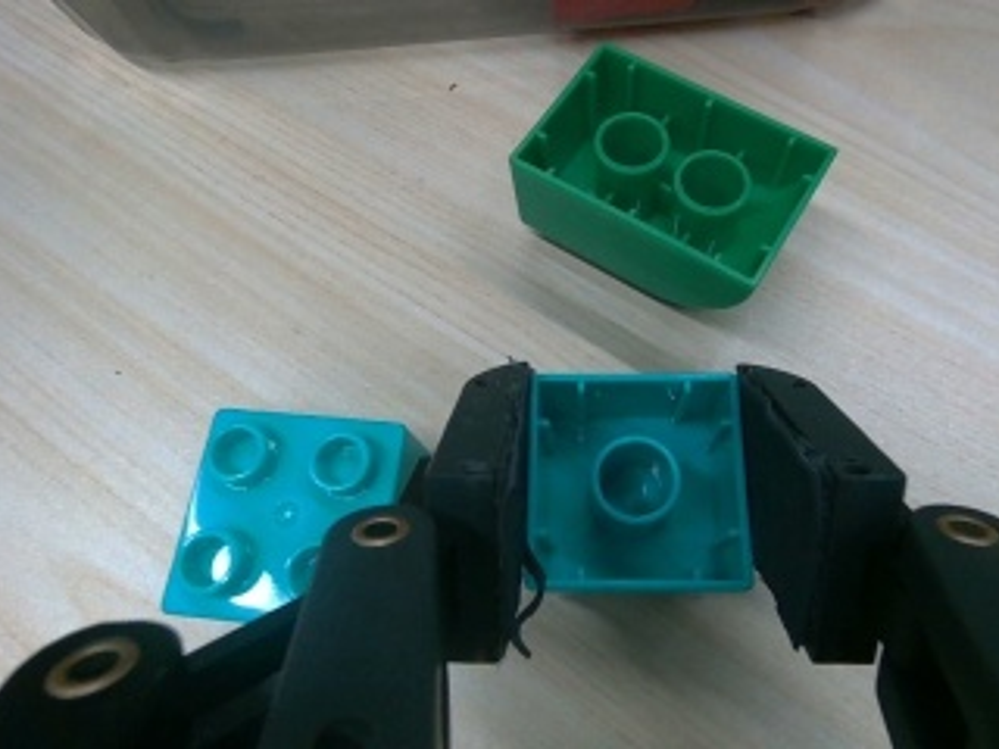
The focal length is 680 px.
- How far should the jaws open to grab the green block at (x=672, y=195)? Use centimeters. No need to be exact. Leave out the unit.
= 5
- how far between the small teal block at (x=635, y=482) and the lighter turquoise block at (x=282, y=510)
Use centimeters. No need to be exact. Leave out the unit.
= 5
